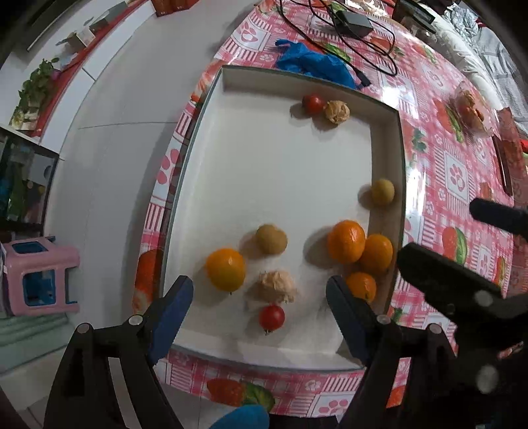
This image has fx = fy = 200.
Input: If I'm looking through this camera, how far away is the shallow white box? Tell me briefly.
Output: The depth of the shallow white box is 0.19 m.
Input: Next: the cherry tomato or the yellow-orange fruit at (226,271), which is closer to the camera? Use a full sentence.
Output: Of the cherry tomato and the yellow-orange fruit at (226,271), the lower depth value goes to the yellow-orange fruit.
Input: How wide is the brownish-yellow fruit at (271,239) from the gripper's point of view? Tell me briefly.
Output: For the brownish-yellow fruit at (271,239), the width is 0.03 m.
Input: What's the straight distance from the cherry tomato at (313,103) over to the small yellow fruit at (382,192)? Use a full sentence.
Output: The direct distance between the cherry tomato and the small yellow fruit at (382,192) works out to 0.12 m.
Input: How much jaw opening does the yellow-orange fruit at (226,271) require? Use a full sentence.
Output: The real width of the yellow-orange fruit at (226,271) is roughly 0.04 m.
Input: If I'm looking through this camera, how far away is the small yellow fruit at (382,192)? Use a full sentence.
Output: The camera sees the small yellow fruit at (382,192) at a depth of 0.17 m.
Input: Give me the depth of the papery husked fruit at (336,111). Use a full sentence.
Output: From where the picture was taken, the papery husked fruit at (336,111) is about 0.18 m away.
